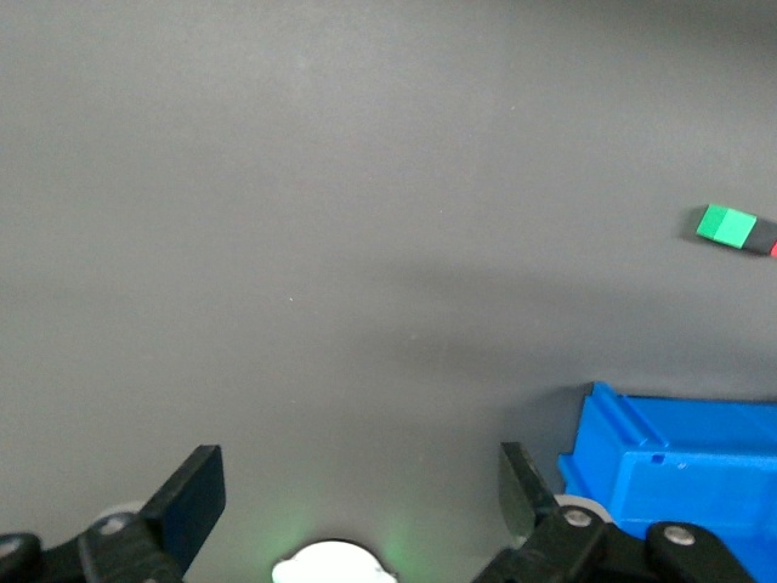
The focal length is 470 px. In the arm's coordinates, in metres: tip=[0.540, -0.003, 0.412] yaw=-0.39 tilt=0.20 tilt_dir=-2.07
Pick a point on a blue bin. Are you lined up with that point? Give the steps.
Blue bin: at (657, 460)
Going straight down, the gripper lands at: (390, 248)
Offset right in the image ≈ 0.278 m
Offset up in the image ≈ -0.203 m
Image right, in the arm's axes = (cos(yaw), sin(yaw)) = (cos(-0.39), sin(-0.39)) = (0.925, -0.380)
Image up, in the arm's axes = (-sin(yaw), cos(yaw)) = (0.380, 0.925)
Move = offset right × image right + offset up × image up = 0.278 × (0.925, -0.380) + (-0.203) × (0.380, 0.925) = (0.180, -0.293) m
Goal = tip + move = (0.540, -0.003) + (0.180, -0.293) = (0.720, -0.296) m
Distance to move = √(0.180² + (-0.293)²) = 0.344 m
Lined up (within 0.02 m)? 0.344 ≥ 0.02, so no
